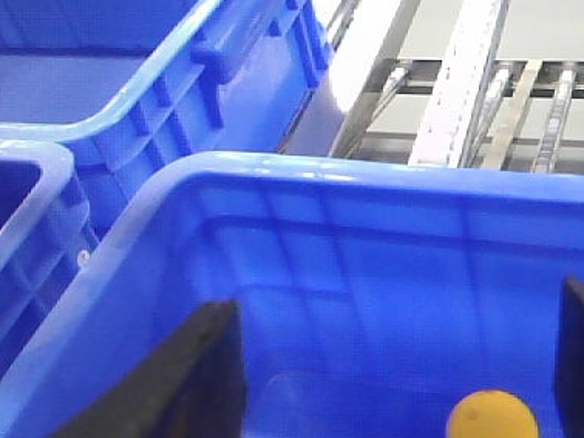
If someone slid the yellow button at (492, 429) over to the blue crate at (396, 289), would it travel up or down in the frame?
Answer: up
If the blue crate at (396, 289) were picked up and set down at the yellow button, which way would it have moved across the image: left or right?
Answer: right
